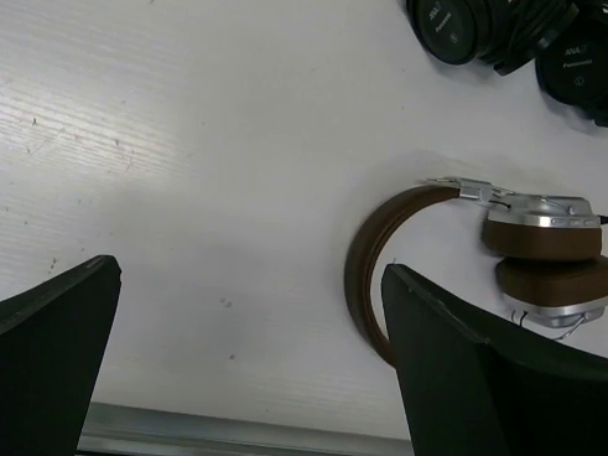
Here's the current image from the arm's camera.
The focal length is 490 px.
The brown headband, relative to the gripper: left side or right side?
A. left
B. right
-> B
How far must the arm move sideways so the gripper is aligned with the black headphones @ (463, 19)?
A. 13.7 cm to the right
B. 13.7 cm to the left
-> A
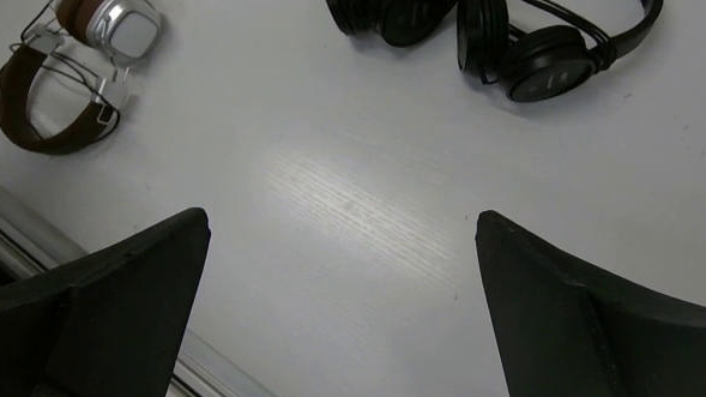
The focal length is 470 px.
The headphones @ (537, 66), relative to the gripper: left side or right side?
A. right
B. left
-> A
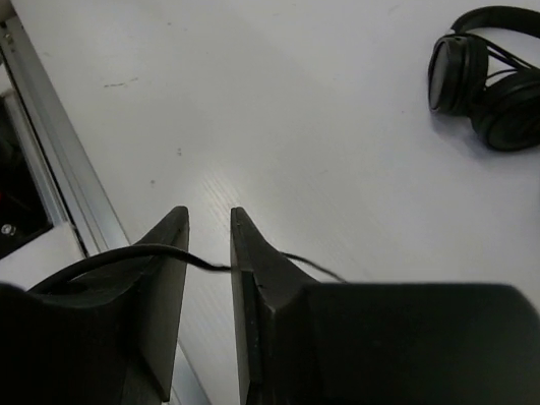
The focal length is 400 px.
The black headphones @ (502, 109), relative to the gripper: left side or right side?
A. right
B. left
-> A
